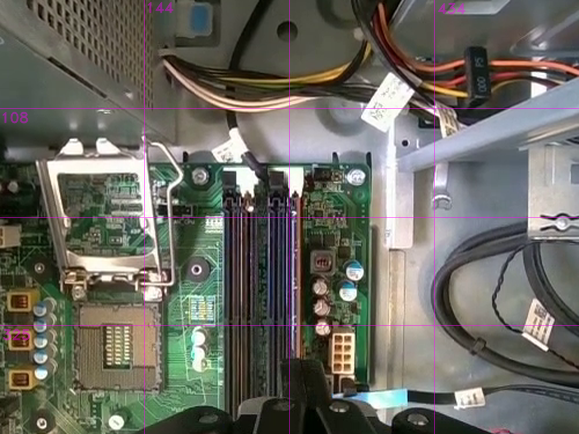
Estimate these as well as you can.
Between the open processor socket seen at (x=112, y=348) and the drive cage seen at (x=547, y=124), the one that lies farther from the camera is the open processor socket.
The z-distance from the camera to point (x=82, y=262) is 20 centimetres.
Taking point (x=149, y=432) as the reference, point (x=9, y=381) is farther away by 11 centimetres.
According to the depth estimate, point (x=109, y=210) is 21 centimetres from the camera.
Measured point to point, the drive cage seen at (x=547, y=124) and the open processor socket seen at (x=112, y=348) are 19 centimetres apart.
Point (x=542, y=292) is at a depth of 20 centimetres.
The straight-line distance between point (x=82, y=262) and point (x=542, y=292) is 20 centimetres.
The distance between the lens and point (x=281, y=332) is 21 centimetres.
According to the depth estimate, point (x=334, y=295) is 21 centimetres from the camera.
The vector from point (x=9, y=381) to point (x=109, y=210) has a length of 9 centimetres.
